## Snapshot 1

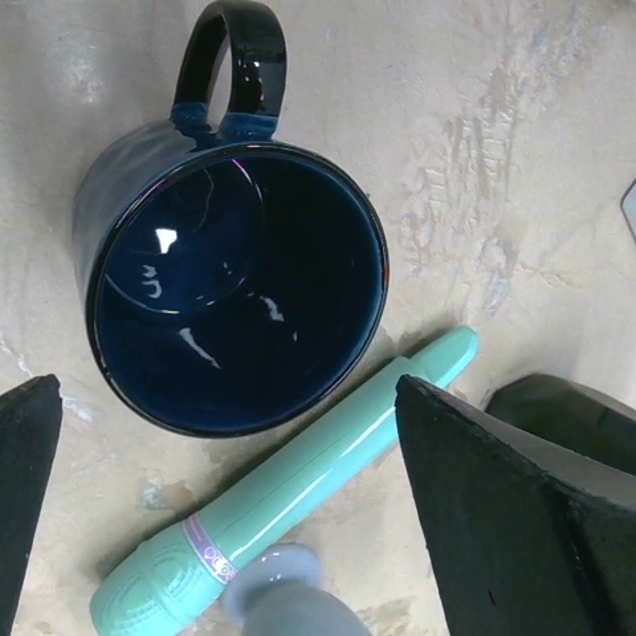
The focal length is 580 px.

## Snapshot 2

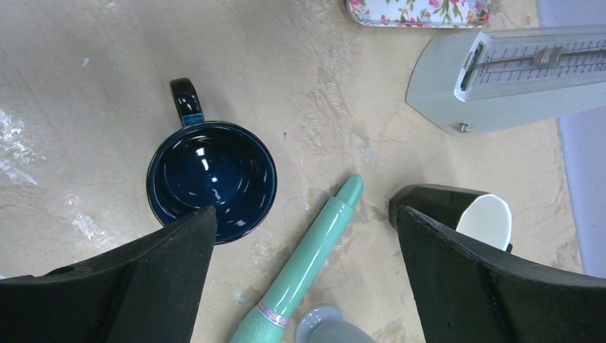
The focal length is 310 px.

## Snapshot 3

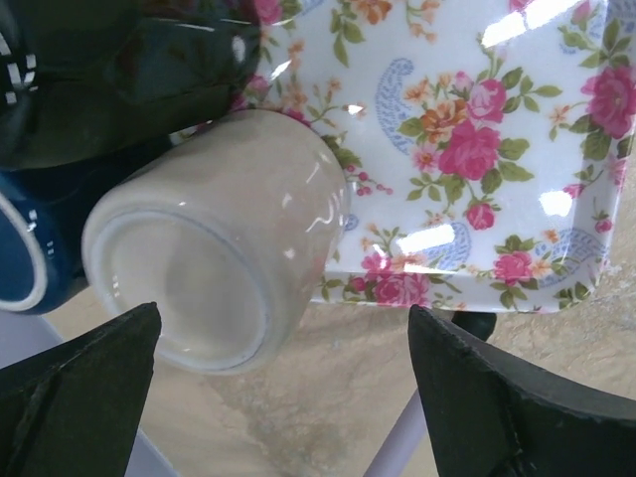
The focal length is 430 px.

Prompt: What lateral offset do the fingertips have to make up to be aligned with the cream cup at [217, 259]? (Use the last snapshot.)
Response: Left: 0.8 inches.

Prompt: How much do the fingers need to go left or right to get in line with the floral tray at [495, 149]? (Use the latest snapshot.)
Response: Right: 3.4 inches.

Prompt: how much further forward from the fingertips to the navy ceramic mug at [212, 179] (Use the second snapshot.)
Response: 4.5 inches.

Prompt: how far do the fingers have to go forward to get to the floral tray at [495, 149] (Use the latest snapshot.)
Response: 2.6 inches.

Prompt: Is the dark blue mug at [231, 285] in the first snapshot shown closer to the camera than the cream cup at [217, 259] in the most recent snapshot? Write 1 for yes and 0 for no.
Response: 0

